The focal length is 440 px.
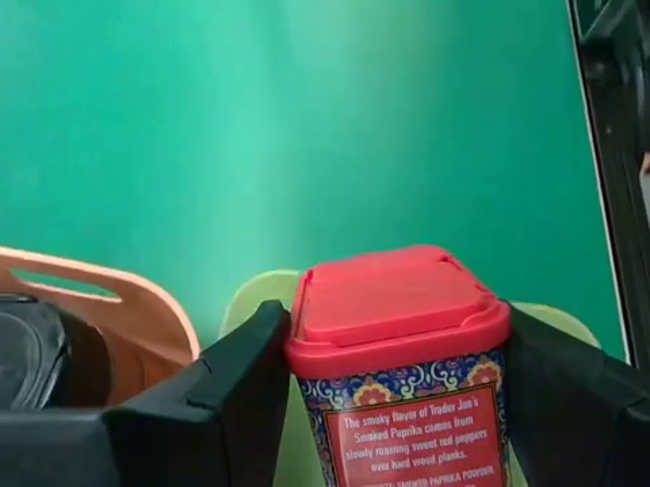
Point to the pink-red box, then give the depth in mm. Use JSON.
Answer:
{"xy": [397, 353], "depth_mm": 83}

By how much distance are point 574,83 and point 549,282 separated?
0.14m

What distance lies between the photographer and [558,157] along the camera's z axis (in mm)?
245

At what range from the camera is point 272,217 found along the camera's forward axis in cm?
24.6

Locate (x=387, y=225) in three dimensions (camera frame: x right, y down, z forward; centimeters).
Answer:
(3.5, -1.0, 23.8)

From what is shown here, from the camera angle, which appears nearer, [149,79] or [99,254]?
[99,254]

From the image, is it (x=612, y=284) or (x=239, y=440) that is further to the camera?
(x=612, y=284)

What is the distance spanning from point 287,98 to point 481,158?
0.414 ft

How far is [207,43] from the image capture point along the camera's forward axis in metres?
0.31

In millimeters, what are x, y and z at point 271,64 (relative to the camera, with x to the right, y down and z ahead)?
(-35, -120, 295)

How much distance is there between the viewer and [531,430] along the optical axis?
0.08 meters

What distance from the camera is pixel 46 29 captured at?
328 millimetres

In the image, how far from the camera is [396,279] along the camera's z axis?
10.3 centimetres

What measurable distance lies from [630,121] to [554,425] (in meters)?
0.25

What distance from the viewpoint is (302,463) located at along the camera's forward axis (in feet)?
0.60

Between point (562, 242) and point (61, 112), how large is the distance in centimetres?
31.5

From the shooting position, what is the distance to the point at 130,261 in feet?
0.80

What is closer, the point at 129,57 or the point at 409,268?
the point at 409,268
